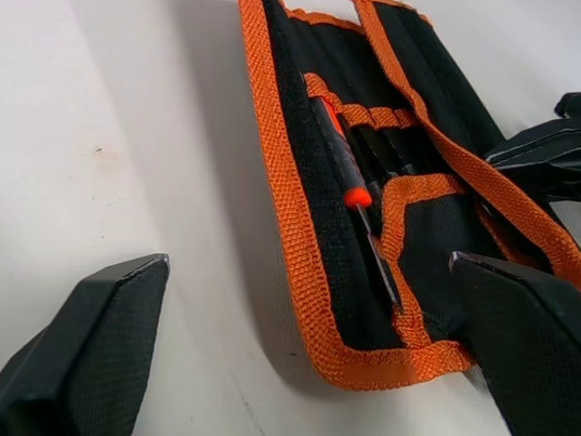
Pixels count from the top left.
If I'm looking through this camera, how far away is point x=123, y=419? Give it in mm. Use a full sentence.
From the viewpoint of this photo, point x=123, y=419 is 74mm away.
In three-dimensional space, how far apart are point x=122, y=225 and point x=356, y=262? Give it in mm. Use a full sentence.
The actual distance between point x=122, y=225 and point x=356, y=262 is close to 62mm.
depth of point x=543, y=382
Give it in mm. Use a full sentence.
In camera coordinates, point x=543, y=382 has a depth of 69mm.
